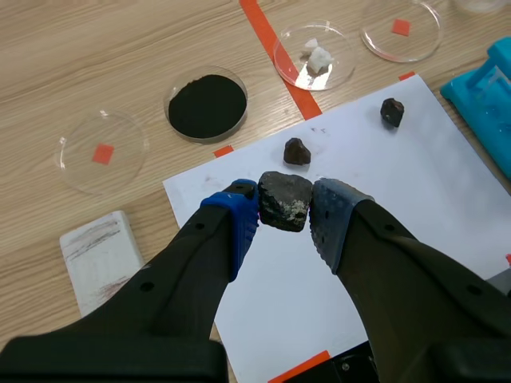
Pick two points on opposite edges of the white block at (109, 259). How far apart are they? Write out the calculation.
Actual size ≈ 6.3 cm
Edges: (68, 275), (137, 249)
Size in the image = √((137 − 68)² + (275 − 249)²) = 74 px
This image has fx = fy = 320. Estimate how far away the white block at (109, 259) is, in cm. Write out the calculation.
Distance from the camera = focal length × actual size ÷ size in the image = 320 × 6.3 ÷ 74 = 27.2 cm
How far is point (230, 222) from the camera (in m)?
0.116
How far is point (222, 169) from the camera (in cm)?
31.3
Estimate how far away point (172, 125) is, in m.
0.327
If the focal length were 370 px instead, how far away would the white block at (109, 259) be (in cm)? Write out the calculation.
Distance from the camera = focal length × actual size ÷ size in the image = 370 × 6.3 ÷ 74 = 31.5 cm
